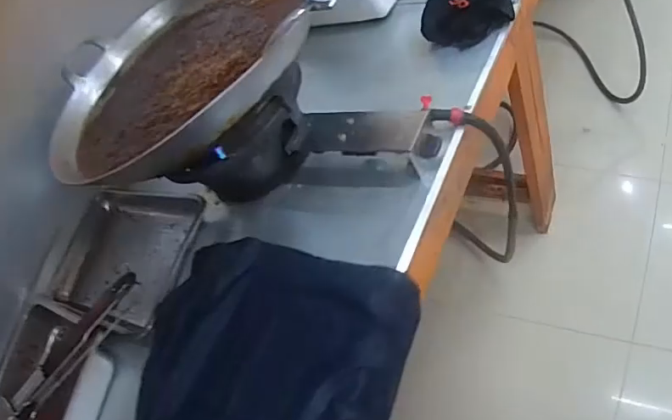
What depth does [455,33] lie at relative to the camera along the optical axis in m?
0.971

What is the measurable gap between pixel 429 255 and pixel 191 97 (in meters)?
0.450

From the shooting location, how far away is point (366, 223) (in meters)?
0.821

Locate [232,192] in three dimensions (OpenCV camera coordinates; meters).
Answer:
(-0.203, -0.038, 1.014)

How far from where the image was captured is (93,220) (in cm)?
117.3

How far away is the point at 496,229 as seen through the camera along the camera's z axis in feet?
5.724

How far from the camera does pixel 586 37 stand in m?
2.168

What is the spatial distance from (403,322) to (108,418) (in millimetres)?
597

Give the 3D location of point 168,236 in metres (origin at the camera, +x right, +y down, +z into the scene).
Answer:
(-0.373, 0.045, 1.117)

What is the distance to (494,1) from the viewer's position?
96.2cm

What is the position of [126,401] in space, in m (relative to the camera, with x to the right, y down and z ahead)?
(-0.400, 0.318, 0.856)

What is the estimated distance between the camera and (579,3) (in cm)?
230.7

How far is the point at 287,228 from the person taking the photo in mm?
906

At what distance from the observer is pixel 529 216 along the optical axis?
159.9cm
